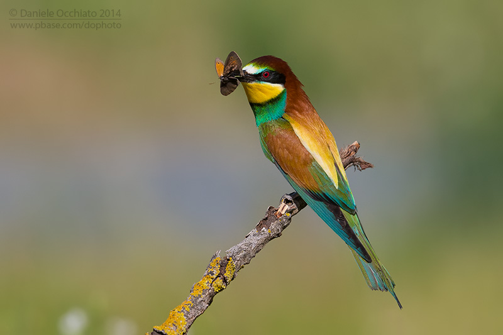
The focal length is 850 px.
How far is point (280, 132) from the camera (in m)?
0.693
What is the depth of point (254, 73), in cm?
69.3
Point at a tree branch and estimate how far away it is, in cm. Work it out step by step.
Position in the image: (243, 254)
Edge pixels: (146, 334), (358, 145)
Apparent size = sqrt((358 - 146)^2 + (334 - 145)^2) = 284 px
Actual size ≈ 18.4 cm
Depth = focal length * actual size / apparent size = 850 * 18.4 / 284 = 55.1 cm
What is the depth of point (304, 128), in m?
0.698
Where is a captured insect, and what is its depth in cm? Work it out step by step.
Position in the image: (229, 73)
Edge pixels: (226, 95), (231, 51)
Apparent size = sqrt((231 - 226)^2 + (95 - 51)^2) = 44 px
Actual size ≈ 3.6 cm
Depth = focal length * actual size / apparent size = 850 * 3.6 / 44 = 69.5 cm
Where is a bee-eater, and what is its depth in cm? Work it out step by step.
Position in the image: (308, 158)
Edge pixels: (253, 60), (400, 307)
Apparent size = sqrt((400 - 253)^2 + (307 - 60)^2) = 287 px
Actual size ≈ 23.4 cm
Depth = focal length * actual size / apparent size = 850 * 23.4 / 287 = 69.3 cm
